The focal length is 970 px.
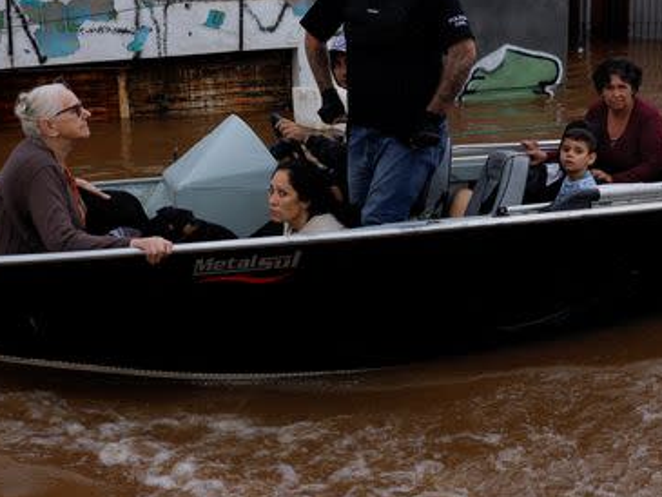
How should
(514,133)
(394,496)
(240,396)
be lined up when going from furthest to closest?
1. (514,133)
2. (240,396)
3. (394,496)

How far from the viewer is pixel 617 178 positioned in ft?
17.2

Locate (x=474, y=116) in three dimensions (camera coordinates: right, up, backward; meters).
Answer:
(1.80, 1.65, -12.09)

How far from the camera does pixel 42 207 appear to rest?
13.5ft

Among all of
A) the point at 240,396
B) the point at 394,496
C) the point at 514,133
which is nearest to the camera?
the point at 394,496

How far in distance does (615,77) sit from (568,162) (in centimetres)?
72

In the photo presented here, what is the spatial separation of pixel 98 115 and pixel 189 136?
1.71 m

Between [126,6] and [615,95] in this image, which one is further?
[126,6]

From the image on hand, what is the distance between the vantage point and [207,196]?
5110mm

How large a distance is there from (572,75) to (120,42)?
7009 mm

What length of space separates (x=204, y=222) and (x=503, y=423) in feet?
5.71

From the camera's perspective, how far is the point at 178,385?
461cm

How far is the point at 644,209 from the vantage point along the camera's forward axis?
4506mm

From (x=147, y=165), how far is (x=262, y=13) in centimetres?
363

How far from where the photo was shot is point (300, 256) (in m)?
4.10

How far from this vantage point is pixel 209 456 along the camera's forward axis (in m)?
4.01

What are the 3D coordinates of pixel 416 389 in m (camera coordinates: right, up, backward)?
(0.40, -0.65, -4.58)

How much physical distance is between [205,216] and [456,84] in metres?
1.53

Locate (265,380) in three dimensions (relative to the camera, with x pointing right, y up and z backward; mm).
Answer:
(-303, -609, -4604)

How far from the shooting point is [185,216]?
15.6 feet

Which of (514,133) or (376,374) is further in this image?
(514,133)

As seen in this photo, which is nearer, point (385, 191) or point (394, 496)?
point (394, 496)

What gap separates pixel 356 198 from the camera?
192 inches
